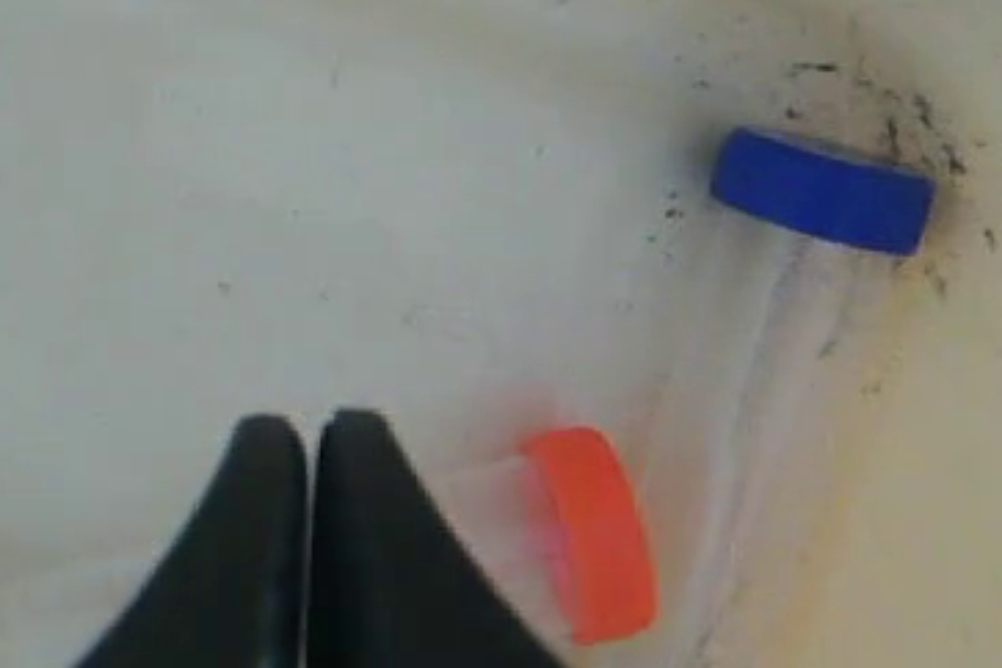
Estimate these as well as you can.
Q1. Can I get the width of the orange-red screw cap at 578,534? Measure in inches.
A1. 0.7 inches.

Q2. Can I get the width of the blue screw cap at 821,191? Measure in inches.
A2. 0.6 inches.

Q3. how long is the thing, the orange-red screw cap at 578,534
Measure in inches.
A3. 1.5 inches.

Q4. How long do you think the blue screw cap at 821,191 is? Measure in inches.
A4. 1.5 inches.

